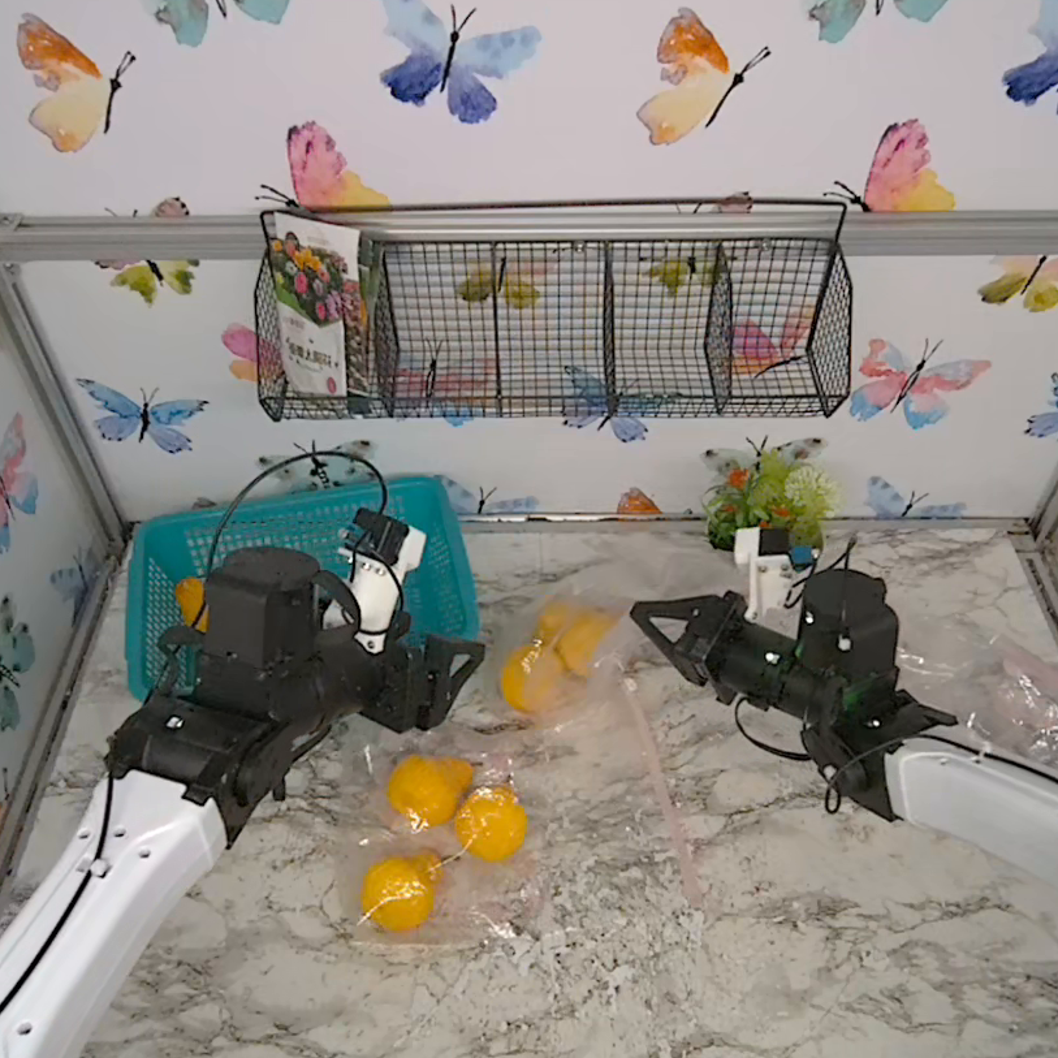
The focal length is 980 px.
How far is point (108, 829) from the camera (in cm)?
49.6
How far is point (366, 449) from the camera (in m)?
1.201
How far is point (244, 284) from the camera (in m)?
0.904
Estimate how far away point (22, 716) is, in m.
1.082
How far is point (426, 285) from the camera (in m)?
0.973
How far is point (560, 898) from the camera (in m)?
0.927
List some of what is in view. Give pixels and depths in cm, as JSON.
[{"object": "seed packet in basket", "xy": [314, 288], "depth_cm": 90.8}]
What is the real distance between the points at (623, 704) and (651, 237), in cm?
46.6
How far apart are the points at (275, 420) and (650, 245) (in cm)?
40.1
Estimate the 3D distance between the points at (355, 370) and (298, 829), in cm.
45.1
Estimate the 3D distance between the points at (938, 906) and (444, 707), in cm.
53.9
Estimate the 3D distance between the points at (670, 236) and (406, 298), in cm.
26.6
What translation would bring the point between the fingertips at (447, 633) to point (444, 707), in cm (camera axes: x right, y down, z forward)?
0.5, 5.2, -7.3
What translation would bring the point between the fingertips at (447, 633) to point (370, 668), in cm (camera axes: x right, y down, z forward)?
-4.4, 2.3, -10.1
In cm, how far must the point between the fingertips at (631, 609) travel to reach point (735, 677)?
12.0
